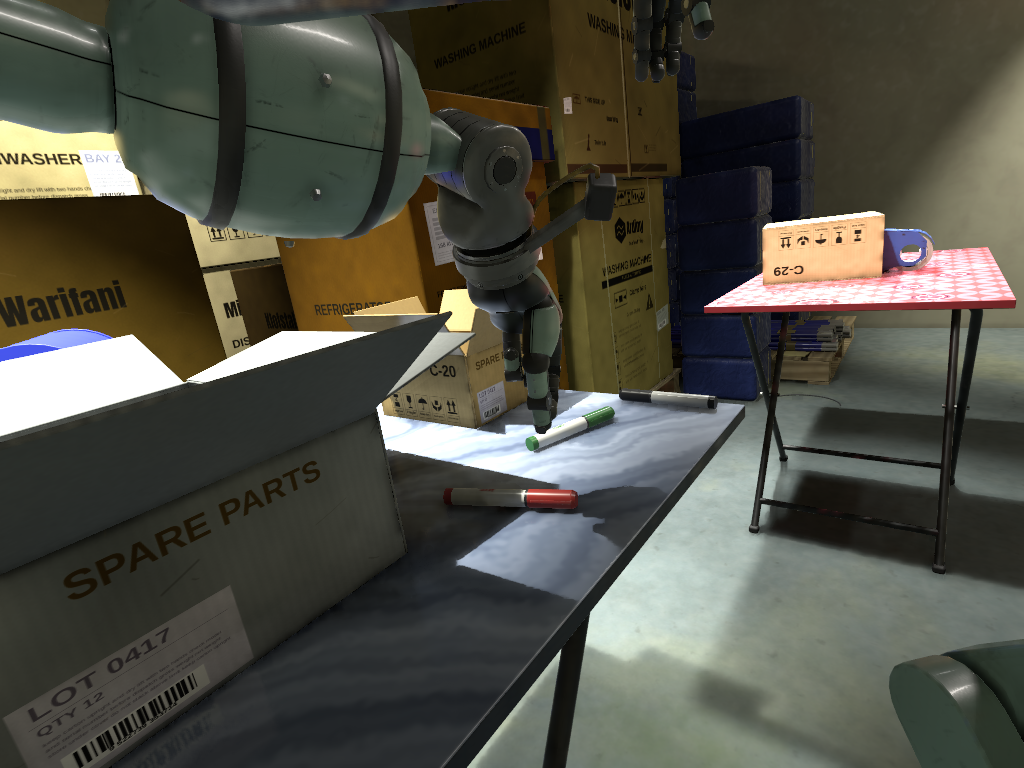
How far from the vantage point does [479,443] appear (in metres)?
0.701

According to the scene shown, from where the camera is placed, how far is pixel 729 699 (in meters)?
1.139

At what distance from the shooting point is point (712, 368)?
9.182 feet

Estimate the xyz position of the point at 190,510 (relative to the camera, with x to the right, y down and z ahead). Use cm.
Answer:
(-19.8, 7.8, 33.2)

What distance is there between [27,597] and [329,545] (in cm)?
17.6

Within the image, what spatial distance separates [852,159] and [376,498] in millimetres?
4222

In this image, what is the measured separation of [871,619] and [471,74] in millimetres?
2119

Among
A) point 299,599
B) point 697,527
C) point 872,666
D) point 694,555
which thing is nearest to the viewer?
point 299,599

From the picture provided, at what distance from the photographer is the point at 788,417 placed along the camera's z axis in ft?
8.203

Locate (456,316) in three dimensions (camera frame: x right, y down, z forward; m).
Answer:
(-0.096, -0.117, 0.930)

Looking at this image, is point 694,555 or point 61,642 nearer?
point 61,642

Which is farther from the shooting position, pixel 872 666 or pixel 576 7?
pixel 576 7

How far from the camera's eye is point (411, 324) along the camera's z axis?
32.1cm

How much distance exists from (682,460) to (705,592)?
1.064 m

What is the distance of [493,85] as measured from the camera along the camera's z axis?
1.965 meters

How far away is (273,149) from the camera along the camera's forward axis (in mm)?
235

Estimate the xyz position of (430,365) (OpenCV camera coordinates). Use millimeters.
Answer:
(-73, -17, 485)

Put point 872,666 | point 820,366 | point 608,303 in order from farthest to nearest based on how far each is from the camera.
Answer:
point 820,366 > point 608,303 > point 872,666

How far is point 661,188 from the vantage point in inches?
103.47

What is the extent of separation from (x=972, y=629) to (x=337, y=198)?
162.2cm

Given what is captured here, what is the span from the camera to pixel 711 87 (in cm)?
393.1

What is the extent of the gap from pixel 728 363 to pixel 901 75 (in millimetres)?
2266

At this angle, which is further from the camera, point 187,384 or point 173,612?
point 187,384
